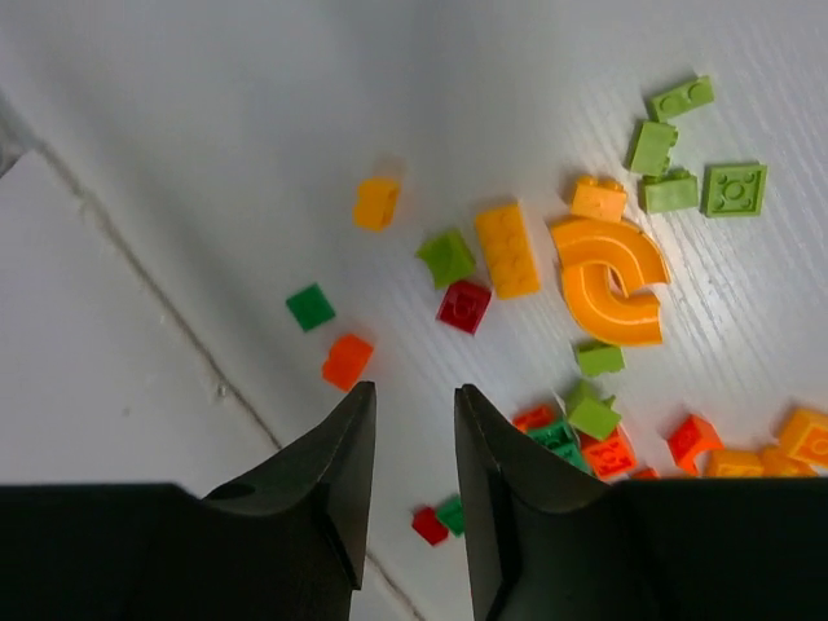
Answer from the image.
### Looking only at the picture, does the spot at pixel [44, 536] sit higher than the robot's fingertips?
No.

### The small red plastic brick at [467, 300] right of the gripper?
yes

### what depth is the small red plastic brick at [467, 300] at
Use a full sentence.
The image puts the small red plastic brick at [467, 300] at a depth of 188 mm.

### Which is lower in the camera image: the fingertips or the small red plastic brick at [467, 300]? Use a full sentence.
In the camera image, the fingertips appear lower than the small red plastic brick at [467, 300].

